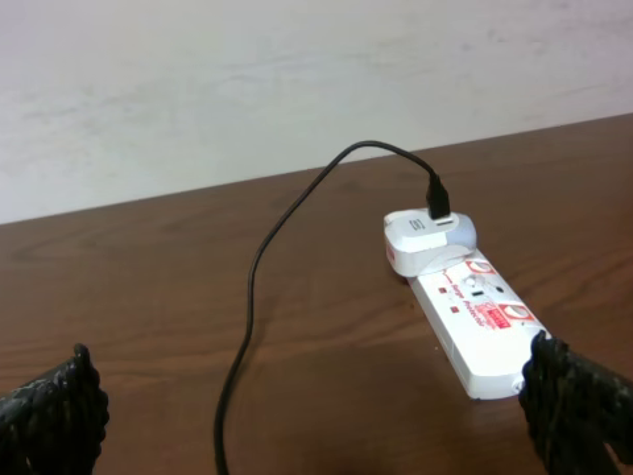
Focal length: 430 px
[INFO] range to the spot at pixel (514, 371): 10 inches
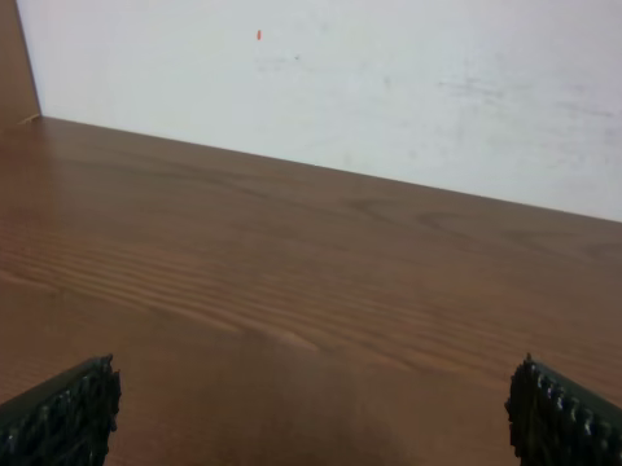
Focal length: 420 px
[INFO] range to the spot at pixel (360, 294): 15 inches
